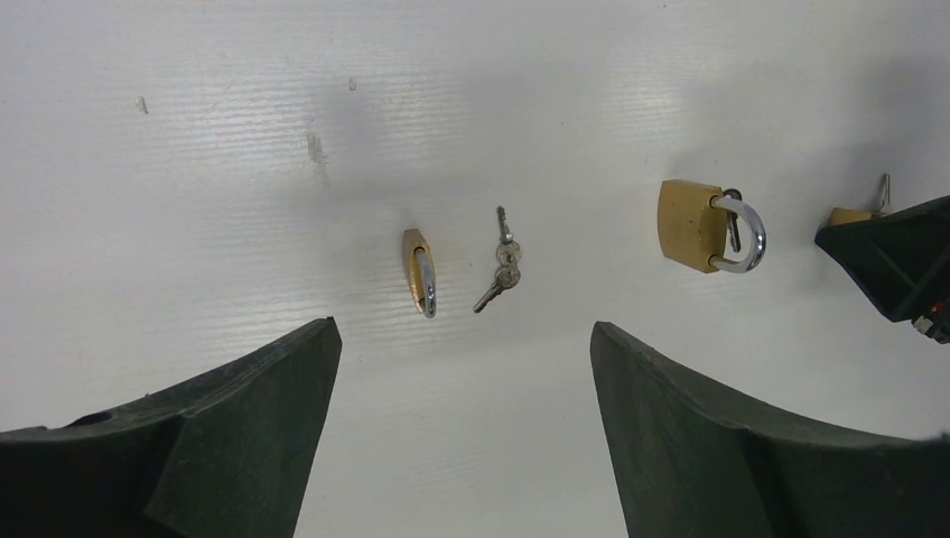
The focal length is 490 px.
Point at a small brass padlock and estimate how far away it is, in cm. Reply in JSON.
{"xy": [697, 210], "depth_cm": 26.0}
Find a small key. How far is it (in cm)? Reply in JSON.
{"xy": [505, 275], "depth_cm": 27.9}
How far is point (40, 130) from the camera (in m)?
0.207
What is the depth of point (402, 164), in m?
0.249
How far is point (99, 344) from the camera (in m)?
0.237
